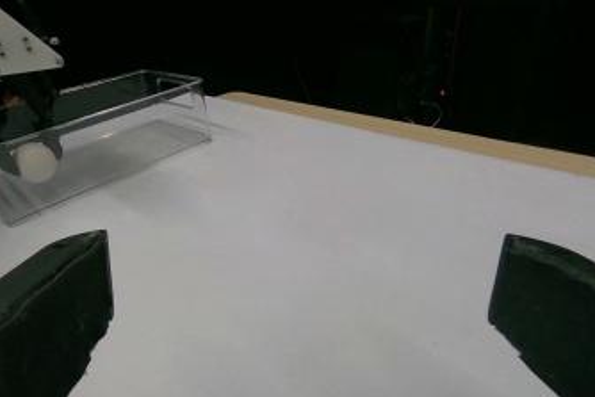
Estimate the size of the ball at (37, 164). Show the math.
Physical span ≈ 3.7 cm
Edge pixels: (32, 143), (41, 180)
Span in pixels = √((41 − 32)² + (180 − 143)²) = 38 px
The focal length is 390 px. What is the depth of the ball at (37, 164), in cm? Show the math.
Distance = focal length × physical span / span in pixels = 390 × 3.7 / 38 = 38.0 cm
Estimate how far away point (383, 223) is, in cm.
30.7
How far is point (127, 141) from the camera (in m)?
0.465
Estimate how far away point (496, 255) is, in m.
0.261
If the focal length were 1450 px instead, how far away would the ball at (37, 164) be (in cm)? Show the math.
Distance = focal length × physical span / span in pixels = 1450 × 3.7 / 38 = 141.2 cm
